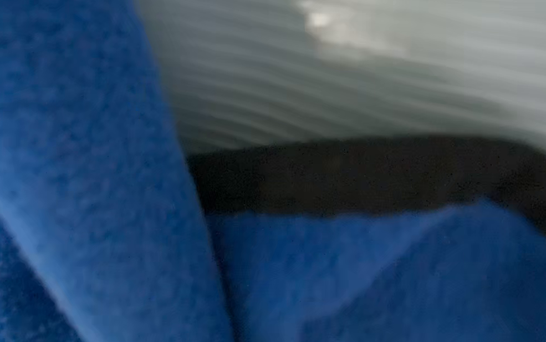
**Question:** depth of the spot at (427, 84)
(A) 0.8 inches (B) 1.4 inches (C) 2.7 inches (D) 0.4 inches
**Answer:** (C)

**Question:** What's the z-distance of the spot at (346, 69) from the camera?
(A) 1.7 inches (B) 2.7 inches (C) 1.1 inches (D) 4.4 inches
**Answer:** (B)

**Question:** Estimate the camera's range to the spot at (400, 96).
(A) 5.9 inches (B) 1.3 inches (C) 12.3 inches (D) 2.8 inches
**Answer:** (D)

